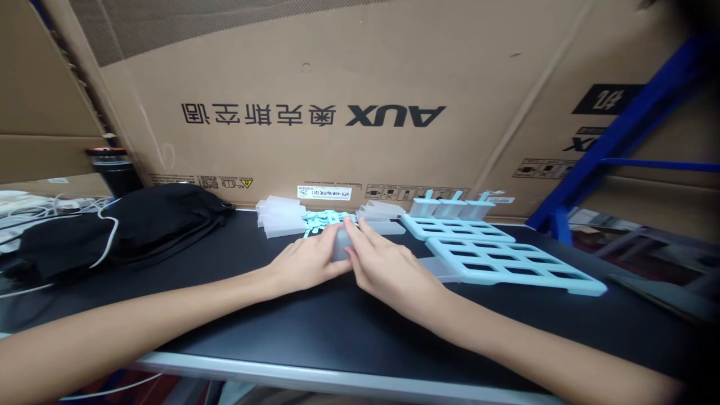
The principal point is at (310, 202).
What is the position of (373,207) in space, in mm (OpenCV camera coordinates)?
(163, 16, 462)

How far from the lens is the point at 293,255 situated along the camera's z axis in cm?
24.5

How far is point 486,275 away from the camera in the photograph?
0.912 feet

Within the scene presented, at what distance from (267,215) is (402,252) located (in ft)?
0.991

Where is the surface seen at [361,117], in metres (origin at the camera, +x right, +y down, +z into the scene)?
(0.108, -0.241, 0.380)

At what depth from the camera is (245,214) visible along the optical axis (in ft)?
1.665

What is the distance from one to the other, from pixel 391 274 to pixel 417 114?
16.21 inches

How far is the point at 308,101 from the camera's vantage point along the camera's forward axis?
3.394 ft

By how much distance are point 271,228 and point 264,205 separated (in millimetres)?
104

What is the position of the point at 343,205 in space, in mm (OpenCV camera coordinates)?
(93, 10, 502)

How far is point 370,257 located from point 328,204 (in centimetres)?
31.9

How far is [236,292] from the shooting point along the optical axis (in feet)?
0.658

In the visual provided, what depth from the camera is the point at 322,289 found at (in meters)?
0.247

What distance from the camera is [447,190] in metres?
0.451

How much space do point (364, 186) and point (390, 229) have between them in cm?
15.6

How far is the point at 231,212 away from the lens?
0.485 meters

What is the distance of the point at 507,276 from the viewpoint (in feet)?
0.913

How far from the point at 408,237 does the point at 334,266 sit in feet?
0.812
